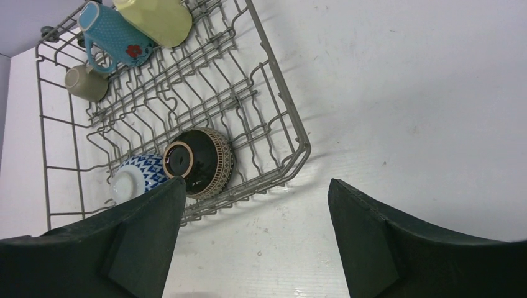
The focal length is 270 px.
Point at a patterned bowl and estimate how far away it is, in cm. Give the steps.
Location: (198, 156)
Edge pixels: (177, 137), (226, 186)
Span in the image = √((226 - 177)² + (186 - 137)²) = 69 px
True span ≈ 9.9 cm
Distance from the camera = focal length × true span / span in the image = 270 × 9.9 / 69 = 38.7 cm
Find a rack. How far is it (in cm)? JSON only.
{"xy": [209, 83], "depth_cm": 46.4}
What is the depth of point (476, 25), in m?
0.324
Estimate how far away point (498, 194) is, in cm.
28.9
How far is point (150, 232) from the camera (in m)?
0.101
